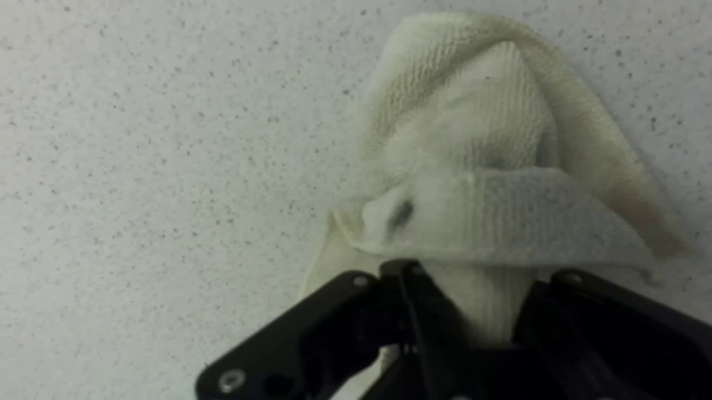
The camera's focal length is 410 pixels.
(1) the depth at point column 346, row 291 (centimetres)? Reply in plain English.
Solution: In this image, the depth of point column 346, row 291 is roughly 11.4 centimetres.
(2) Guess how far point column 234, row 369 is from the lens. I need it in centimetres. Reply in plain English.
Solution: Measured from the camera, point column 234, row 369 is 8.6 centimetres away.
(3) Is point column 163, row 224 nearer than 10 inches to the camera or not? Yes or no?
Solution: Yes.
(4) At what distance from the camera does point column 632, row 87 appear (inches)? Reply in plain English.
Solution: The camera is separated from point column 632, row 87 by 6.1 inches.
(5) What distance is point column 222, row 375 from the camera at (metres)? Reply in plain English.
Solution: From the viewpoint of this photo, point column 222, row 375 is 0.084 metres away.
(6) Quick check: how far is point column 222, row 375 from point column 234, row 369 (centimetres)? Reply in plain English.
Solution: Taking depth into account, point column 222, row 375 and point column 234, row 369 are 0.3 centimetres apart.
